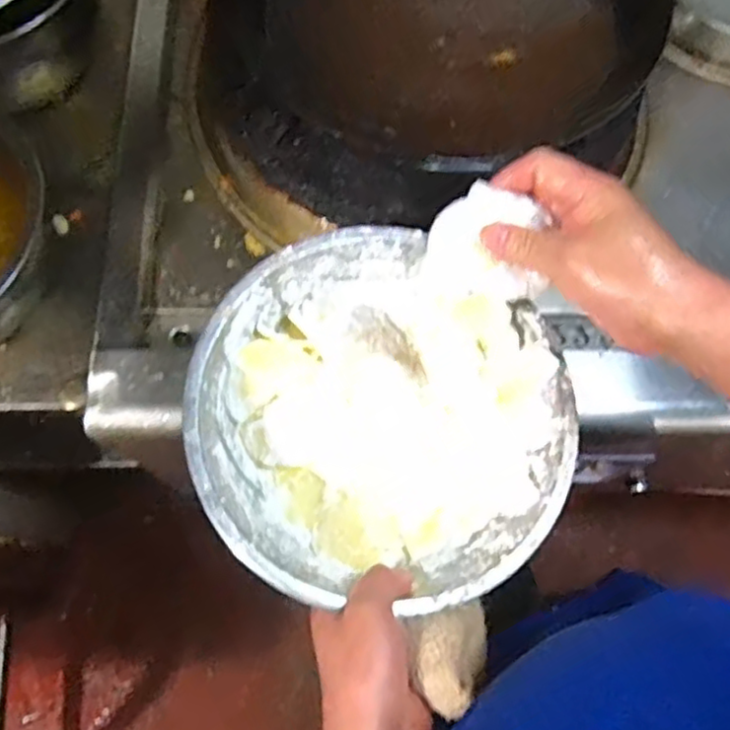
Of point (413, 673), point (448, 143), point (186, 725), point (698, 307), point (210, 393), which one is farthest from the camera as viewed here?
point (186, 725)

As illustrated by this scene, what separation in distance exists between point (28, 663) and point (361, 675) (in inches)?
45.92

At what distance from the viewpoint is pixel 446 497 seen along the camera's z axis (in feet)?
1.712

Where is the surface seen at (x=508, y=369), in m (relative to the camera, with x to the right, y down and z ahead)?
(0.107, 0.003, 0.524)

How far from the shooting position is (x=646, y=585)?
1.959 ft

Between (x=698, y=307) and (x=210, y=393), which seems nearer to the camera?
(x=698, y=307)

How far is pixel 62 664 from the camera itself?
133.3 centimetres

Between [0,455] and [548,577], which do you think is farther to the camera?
[548,577]

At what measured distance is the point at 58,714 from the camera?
129.4 centimetres

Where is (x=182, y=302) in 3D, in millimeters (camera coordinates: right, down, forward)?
(-192, -66, 736)

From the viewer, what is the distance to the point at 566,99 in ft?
2.307

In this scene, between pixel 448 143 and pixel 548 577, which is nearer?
pixel 448 143

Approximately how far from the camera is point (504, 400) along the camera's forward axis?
0.530 meters

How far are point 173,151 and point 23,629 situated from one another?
0.991 m

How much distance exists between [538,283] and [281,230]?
38.7 centimetres

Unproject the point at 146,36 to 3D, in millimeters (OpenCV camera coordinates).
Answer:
(-252, -378, 806)

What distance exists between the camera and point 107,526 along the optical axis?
1.455m

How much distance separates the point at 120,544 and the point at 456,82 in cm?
117.8

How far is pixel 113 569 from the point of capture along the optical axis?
4.732 feet

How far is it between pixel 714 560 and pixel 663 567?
10.2 cm

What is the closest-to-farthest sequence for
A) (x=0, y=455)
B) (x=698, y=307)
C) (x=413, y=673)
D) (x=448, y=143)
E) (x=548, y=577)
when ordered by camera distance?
1. (x=698, y=307)
2. (x=413, y=673)
3. (x=448, y=143)
4. (x=0, y=455)
5. (x=548, y=577)

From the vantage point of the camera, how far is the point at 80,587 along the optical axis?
139.6 centimetres

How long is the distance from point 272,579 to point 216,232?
440mm
